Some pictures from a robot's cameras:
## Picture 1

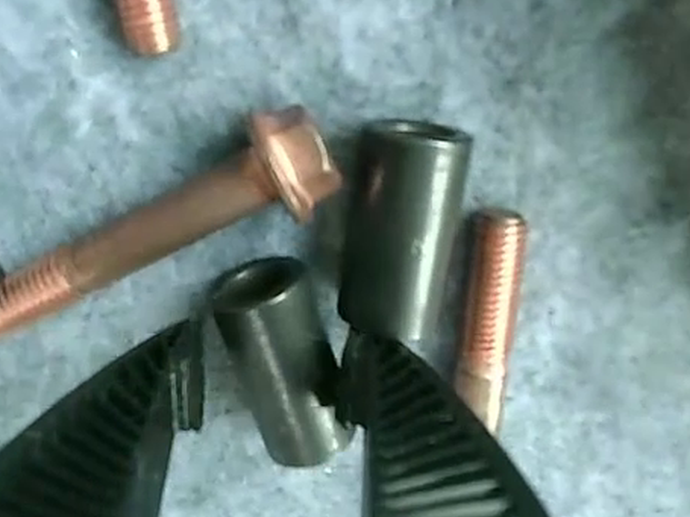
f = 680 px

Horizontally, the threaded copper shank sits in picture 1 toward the right.
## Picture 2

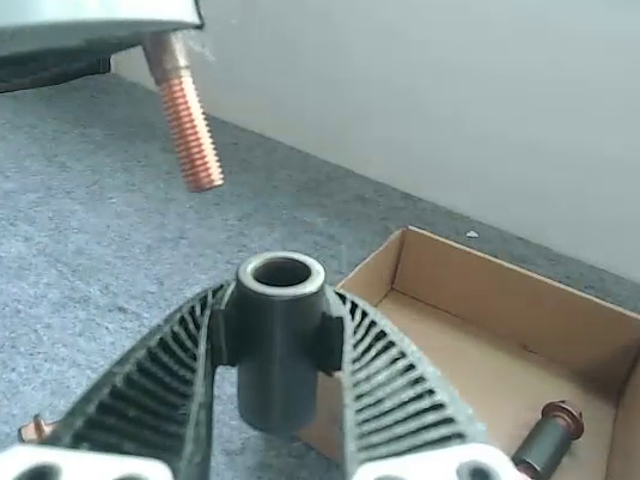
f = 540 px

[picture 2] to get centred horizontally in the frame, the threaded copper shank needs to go right.
